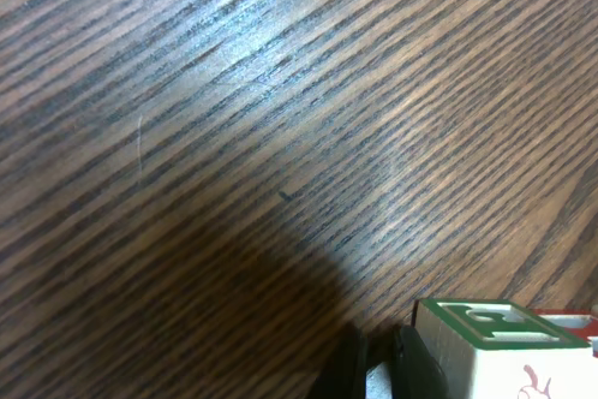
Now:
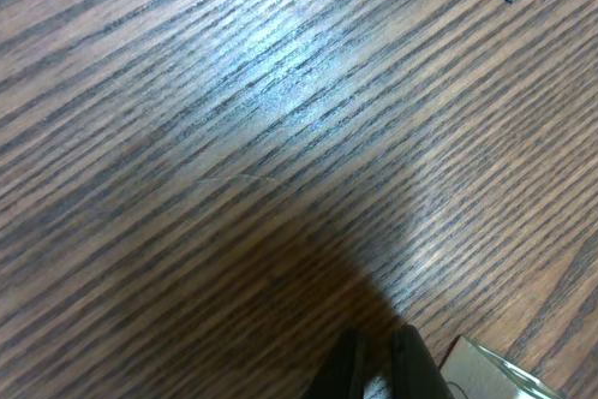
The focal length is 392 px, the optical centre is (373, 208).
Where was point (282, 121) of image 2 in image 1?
[295, 27]
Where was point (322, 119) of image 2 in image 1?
[336, 28]
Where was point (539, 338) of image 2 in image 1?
[542, 265]
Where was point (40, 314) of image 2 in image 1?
[25, 229]
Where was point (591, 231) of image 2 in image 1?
[591, 161]
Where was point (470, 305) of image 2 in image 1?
[479, 231]
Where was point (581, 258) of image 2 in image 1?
[582, 188]
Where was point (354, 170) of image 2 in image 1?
[369, 85]
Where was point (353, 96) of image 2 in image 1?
[368, 6]
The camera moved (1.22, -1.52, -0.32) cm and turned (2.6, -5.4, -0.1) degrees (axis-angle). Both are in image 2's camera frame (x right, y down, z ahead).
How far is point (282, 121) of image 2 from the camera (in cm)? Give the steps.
In image 1: (295, 27)
Lens distortion: small
Corrected for the turn = (295, 27) rotated by (-2.6, 5.4, 0.1) degrees = (334, 50)
Shift in y = 50 − 121 = -71 px
Pixels from centre = 50 − 208 = -158 px
Depth = (focal length × move down − pixels from centre × move ahead) ÷ shift = (392 × (-1.52) − (-158) × (-0.32)) ÷ (-71) = (-595.84 − 50.56) ÷ (-71) = -646.4 ÷ (-71) = 9.1 cm
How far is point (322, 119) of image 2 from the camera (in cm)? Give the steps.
In image 1: (336, 28)
Lens distortion: small
Corrected for the turn = (336, 28) rotated by (-2.6, 5.4, 0.1) degrees = (374, 50)
Shift in y = 50 − 119 = -69 px
Pixels from centre = 50 − 208 = -158 px
Depth = (focal length × move down − pixels from centre × move ahead) ÷ shift = (392 × (-1.52) − (-158) × (-0.32)) ÷ (-69) = (-595.84 − 50.56) ÷ (-69) = -646.4 ÷ (-69) = 9.4 cm
